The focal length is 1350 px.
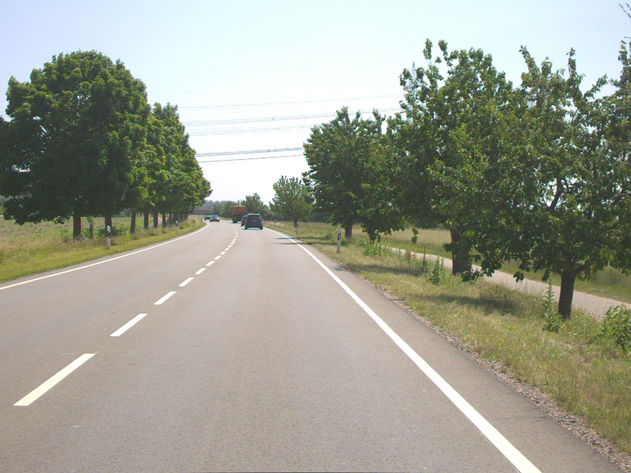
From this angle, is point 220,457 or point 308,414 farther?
point 308,414

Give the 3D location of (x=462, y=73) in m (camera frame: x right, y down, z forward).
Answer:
(4.46, -4.91, 40.95)

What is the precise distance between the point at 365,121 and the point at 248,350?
6160 centimetres

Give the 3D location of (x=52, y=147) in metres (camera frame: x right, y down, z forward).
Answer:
(-13.08, -4.41, 66.93)

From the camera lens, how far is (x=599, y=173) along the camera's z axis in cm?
2462

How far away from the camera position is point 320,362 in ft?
45.7

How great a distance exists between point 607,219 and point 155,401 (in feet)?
49.1

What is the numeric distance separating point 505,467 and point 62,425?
10.7 feet

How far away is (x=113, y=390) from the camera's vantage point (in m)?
11.6

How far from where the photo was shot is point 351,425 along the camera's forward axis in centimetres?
980

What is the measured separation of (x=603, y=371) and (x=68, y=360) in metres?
5.53

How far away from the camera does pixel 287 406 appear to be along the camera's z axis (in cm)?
1082

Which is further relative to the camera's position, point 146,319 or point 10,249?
point 10,249

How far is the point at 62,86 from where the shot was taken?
67240mm

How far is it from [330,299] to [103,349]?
31.9ft

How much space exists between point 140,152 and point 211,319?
158 feet

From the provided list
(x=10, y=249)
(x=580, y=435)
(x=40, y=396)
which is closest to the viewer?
(x=580, y=435)

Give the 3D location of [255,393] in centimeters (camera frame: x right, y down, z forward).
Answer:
(-51, 133, 1146)

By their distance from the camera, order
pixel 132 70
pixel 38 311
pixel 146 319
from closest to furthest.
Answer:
1. pixel 146 319
2. pixel 38 311
3. pixel 132 70

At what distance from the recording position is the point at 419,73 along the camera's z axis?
40342 millimetres

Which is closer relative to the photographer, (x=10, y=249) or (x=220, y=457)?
(x=220, y=457)

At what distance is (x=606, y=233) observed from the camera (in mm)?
24604

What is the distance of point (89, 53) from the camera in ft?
224
